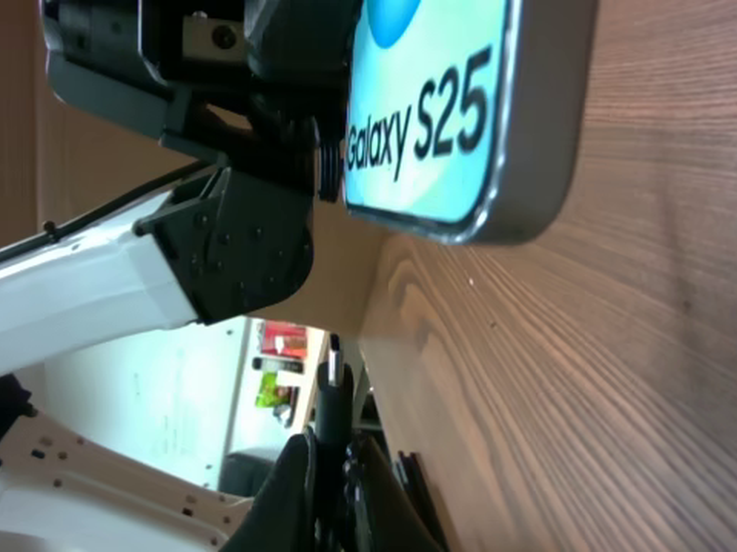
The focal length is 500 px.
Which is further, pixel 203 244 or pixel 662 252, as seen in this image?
pixel 662 252

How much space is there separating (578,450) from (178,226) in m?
0.25

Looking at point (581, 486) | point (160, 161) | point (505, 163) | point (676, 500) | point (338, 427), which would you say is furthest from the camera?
point (160, 161)

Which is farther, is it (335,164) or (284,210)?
(284,210)

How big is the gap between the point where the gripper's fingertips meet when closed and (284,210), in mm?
129

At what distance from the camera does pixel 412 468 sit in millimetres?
518

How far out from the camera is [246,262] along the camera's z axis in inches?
8.45

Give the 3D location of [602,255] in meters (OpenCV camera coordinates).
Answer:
(0.137, -0.012, 0.302)

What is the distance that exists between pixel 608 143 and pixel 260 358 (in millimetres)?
2199

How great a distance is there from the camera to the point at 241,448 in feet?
8.47

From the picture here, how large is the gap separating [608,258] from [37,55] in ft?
2.85

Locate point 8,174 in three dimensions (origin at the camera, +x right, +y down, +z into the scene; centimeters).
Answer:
(-61.5, -17.5, 80.3)

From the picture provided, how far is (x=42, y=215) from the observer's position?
32.72 inches

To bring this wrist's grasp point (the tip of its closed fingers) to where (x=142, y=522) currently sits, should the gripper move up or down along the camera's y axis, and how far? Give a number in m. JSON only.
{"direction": "down", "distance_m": 0.127}

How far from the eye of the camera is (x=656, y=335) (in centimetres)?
25.3

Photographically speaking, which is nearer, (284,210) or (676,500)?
(284,210)

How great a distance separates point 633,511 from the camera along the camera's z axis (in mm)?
247

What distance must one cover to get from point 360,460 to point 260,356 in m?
2.36

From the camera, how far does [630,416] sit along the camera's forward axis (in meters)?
0.26

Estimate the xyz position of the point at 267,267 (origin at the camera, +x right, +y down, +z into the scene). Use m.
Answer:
(-0.044, -0.004, 0.216)

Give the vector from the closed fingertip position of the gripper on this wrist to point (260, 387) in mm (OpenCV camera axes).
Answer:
(-527, 511, 2321)

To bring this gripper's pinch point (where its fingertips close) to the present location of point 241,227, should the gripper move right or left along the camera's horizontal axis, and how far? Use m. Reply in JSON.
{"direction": "left", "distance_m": 0.047}

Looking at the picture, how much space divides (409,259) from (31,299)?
1.682ft

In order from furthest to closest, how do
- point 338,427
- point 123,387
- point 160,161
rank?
point 123,387 > point 160,161 > point 338,427

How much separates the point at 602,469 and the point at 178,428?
8.738 ft

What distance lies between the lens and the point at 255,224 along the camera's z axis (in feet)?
0.68

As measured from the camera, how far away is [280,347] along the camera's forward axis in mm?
2328
